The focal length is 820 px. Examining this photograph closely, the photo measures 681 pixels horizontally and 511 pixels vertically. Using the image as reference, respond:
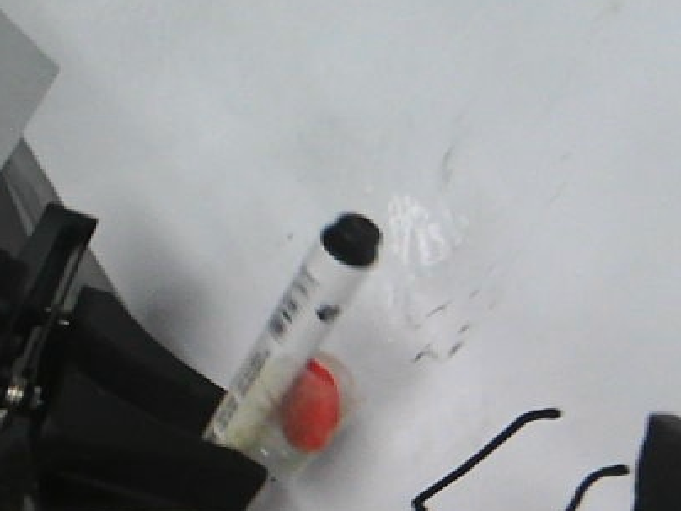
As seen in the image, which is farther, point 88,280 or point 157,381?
point 88,280

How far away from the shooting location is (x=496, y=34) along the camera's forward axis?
0.29m

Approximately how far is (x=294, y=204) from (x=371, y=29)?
7.6cm

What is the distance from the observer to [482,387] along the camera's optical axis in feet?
0.87

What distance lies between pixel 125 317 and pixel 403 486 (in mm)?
107

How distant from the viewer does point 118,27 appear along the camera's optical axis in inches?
17.34

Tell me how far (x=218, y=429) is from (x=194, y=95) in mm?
194

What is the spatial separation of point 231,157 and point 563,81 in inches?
6.02

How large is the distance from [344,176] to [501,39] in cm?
7.7

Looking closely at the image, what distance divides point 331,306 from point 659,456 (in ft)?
0.38

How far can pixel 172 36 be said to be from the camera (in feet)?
1.34

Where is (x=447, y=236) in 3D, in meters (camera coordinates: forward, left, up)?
(0.286, -0.037, 0.006)

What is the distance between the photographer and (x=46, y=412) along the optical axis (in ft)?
0.73

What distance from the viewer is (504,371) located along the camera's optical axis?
0.26 m

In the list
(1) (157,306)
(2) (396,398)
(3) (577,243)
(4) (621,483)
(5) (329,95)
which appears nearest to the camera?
(4) (621,483)

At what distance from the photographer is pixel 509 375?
26.1 centimetres

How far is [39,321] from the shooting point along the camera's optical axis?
234 mm

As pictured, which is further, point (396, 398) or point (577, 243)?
point (396, 398)

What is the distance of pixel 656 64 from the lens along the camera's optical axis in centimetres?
25.3

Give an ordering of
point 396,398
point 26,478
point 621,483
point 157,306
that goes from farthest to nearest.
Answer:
point 157,306
point 396,398
point 621,483
point 26,478

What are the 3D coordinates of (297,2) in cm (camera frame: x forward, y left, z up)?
(35.8, 1.9, 10.9)

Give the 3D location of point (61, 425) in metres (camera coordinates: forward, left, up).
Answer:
(0.217, 0.073, -0.045)

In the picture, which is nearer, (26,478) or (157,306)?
(26,478)
